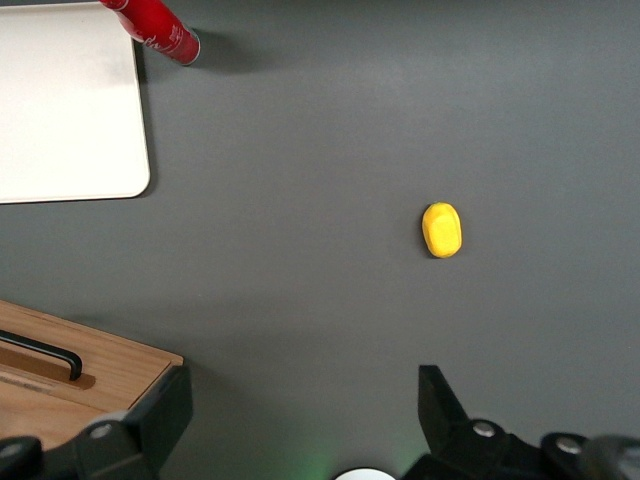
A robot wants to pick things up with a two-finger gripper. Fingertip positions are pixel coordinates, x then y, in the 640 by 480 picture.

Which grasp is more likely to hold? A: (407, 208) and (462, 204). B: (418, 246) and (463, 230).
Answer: B

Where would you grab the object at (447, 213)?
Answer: [[415, 229], [462, 227]]

